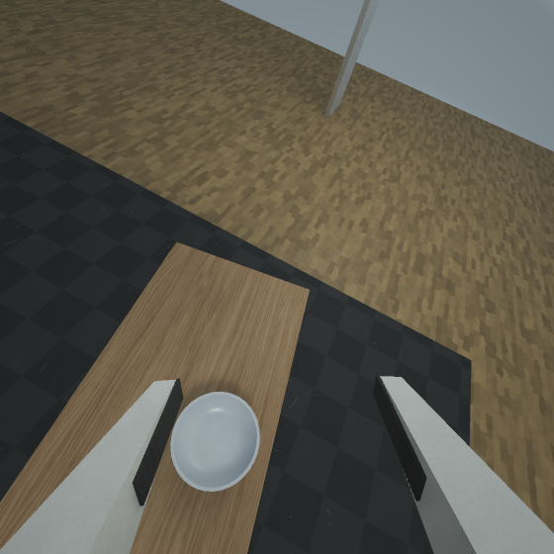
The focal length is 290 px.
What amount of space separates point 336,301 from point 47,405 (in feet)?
1.234

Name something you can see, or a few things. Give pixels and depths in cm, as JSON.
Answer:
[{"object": "bowl", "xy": [215, 441], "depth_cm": 30.7}]

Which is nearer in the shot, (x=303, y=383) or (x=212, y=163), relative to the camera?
(x=303, y=383)

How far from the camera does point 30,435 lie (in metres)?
0.280

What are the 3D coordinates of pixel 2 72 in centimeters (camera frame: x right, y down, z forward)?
(-183.3, -136.4, 193.6)

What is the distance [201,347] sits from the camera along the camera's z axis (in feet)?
1.193

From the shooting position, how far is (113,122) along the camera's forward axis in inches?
75.04

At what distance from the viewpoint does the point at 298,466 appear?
31.6cm

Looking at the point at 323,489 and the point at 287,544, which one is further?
the point at 323,489

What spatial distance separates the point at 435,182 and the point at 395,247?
1.025 metres

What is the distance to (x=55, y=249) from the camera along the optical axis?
15.59 inches

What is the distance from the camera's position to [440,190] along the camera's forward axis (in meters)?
2.370

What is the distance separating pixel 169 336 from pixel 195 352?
0.126 feet

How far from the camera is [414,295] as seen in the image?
164.0 cm

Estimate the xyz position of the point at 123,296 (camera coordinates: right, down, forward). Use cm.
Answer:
(-20.2, 2.5, 38.0)

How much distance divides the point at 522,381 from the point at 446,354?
148.5cm

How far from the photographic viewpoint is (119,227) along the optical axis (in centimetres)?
44.1

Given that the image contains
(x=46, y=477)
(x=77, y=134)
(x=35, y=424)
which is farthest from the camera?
(x=77, y=134)
